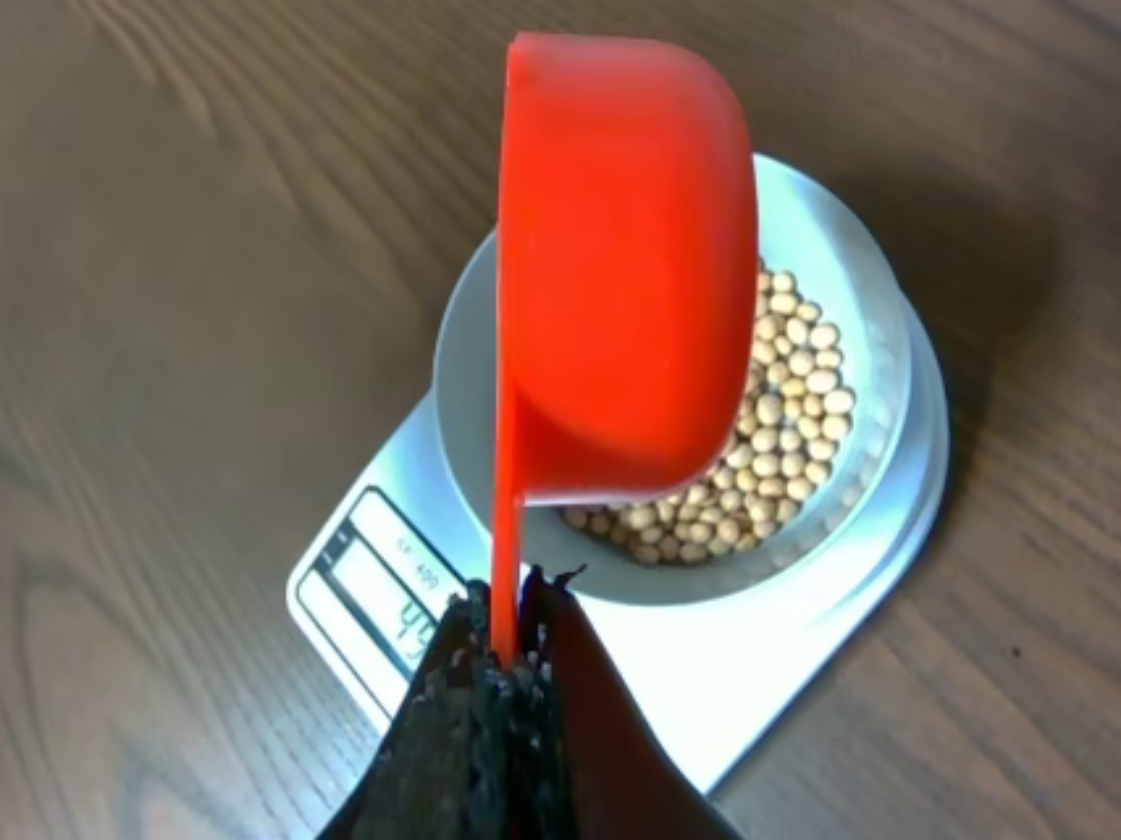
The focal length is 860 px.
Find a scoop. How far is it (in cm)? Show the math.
Position in the image: (628, 213)
Edges: (498, 348), (745, 354)
Size in the image = sqrt((745 - 498)^2 + (354 - 348)^2) = 247 px
Physical size ≈ 2.8 cm
Depth = focal length * physical size / size in the image = 860 * 2.8 / 247 = 9.7 cm
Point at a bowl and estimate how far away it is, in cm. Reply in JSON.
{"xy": [815, 237], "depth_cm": 21.2}
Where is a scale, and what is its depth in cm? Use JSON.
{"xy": [744, 644], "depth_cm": 24.2}
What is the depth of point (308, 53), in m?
0.406
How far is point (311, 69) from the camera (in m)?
0.403
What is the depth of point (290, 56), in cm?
41.1
